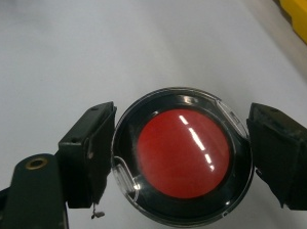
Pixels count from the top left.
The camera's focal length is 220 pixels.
> Please check if the red disc at column 183, row 152's width goes beyond 0.021 m.
[A] No [B] Yes
B
